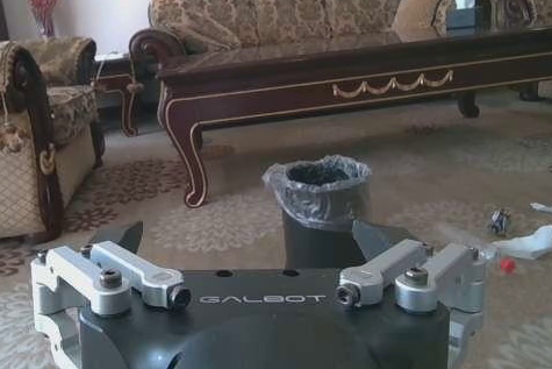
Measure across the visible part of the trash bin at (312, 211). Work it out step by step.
True size ~ 19.8 cm
Edge pixels: (282, 213), (368, 210)
Size in pixels = sqrt((368 - 282)**2 + (213 - 210)**2) = 86 px
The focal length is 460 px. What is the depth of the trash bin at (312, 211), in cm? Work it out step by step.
Distance from the camera = focal length * true size / size in pixels = 460 * 19.8 / 86 = 105.9 cm
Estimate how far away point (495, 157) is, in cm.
183.3
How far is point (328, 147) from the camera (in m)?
2.244
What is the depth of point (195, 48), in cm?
286.3
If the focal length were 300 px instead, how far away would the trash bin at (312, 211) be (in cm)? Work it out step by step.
Distance from the camera = focal length * true size / size in pixels = 300 * 19.8 / 86 = 69.1 cm
